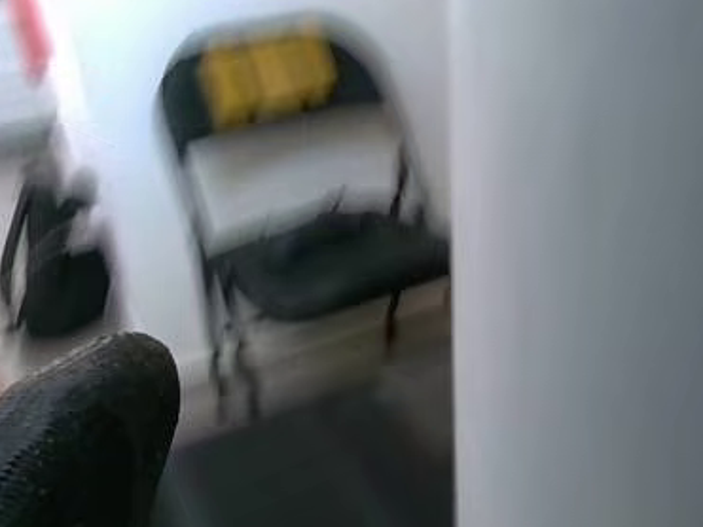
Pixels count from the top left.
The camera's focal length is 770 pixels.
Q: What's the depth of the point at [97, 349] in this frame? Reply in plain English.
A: Around 91 mm.
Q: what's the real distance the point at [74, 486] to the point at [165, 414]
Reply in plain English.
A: roughly 20 mm
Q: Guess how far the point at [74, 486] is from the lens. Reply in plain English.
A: 71 mm or so.
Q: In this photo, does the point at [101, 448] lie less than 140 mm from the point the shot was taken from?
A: Yes.
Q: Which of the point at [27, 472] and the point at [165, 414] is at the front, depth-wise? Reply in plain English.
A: The point at [27, 472], I think.
